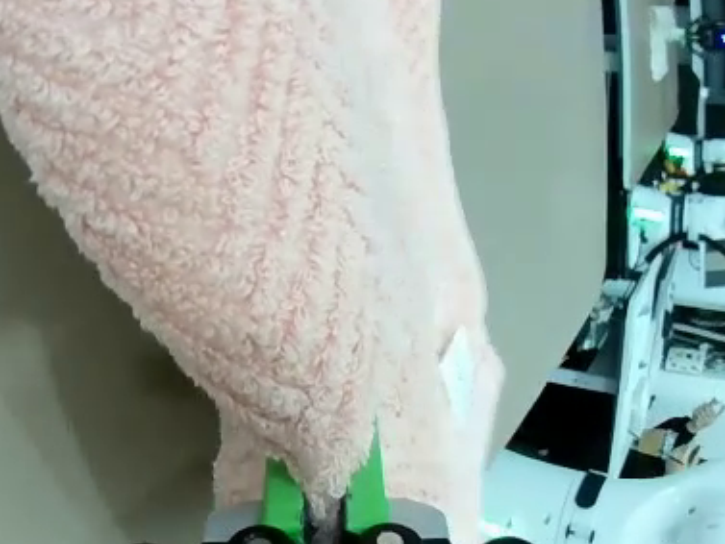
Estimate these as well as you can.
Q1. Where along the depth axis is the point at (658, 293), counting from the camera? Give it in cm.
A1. Approximately 205.8 centimetres

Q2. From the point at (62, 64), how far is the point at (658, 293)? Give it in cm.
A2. Approximately 219.2 centimetres

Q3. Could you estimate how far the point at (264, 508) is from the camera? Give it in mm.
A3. Approximately 120 millimetres

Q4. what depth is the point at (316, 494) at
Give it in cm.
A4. Approximately 13.1 centimetres

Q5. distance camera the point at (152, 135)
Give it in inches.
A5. Approximately 4.2 inches

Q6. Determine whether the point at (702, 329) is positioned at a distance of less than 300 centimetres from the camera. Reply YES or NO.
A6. NO

